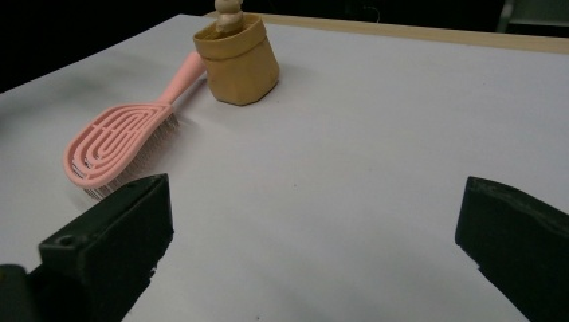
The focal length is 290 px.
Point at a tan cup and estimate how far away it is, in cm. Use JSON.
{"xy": [238, 57], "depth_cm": 29.3}
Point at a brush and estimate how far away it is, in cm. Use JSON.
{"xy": [112, 150], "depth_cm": 25.2}
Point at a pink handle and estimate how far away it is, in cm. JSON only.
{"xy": [192, 69], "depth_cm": 35.9}
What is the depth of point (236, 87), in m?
0.315
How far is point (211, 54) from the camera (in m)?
0.292
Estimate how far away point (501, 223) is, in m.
0.074
